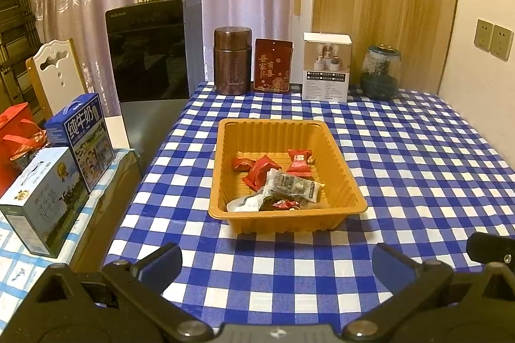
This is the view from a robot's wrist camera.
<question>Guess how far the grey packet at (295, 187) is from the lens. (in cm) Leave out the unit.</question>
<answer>46.6</answer>
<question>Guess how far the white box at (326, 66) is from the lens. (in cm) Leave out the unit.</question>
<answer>76.4</answer>
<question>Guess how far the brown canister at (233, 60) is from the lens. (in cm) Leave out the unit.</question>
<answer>77.8</answer>
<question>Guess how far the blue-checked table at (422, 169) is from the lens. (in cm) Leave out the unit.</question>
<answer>56.8</answer>
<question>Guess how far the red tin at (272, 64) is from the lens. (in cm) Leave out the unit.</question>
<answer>80.0</answer>
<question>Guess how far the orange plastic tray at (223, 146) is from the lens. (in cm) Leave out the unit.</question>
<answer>49.2</answer>
